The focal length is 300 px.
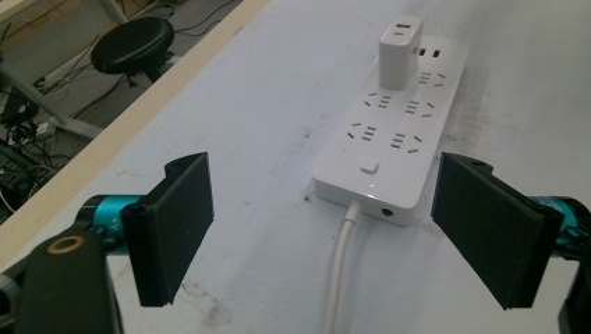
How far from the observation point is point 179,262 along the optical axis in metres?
0.08

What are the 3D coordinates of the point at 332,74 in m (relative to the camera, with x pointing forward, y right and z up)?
(0.372, 0.045, 0.114)

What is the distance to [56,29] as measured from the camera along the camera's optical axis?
1705 millimetres

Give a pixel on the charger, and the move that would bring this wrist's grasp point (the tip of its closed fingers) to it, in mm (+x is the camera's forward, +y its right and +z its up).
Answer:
(400,52), offset (149, 82, 108)

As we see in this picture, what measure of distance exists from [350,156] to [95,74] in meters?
2.30

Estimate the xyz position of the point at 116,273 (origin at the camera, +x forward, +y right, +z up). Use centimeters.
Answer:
(26.3, -15.7, -9.3)

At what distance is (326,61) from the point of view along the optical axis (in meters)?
0.39

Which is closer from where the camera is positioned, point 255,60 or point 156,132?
point 156,132

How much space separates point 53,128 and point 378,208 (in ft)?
6.18

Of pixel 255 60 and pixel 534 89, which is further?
pixel 255 60

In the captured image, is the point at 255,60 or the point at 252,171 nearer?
the point at 252,171

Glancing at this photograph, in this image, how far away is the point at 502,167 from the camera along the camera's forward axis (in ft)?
0.83

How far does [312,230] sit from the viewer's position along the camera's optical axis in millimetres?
252

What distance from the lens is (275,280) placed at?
232 mm

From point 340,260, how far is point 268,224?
0.241 ft

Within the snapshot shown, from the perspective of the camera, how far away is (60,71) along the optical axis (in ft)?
7.09

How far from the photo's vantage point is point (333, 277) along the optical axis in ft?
0.70

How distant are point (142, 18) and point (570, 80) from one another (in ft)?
4.82
